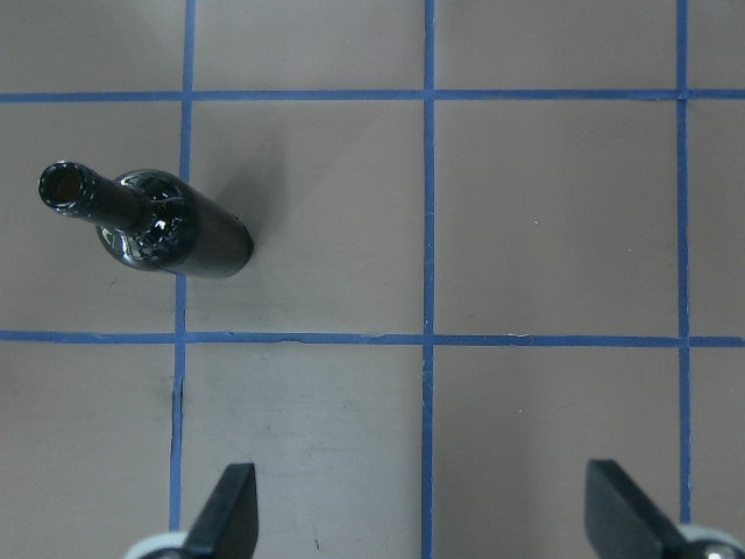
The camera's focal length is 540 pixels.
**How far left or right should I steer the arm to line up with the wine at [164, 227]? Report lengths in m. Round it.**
Left 0.15 meters

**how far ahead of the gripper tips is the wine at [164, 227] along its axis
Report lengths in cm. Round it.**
20 centimeters

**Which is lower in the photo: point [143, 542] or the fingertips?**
Point [143, 542]

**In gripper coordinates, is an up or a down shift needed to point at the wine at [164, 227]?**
Up

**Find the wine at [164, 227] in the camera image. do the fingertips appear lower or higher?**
Lower

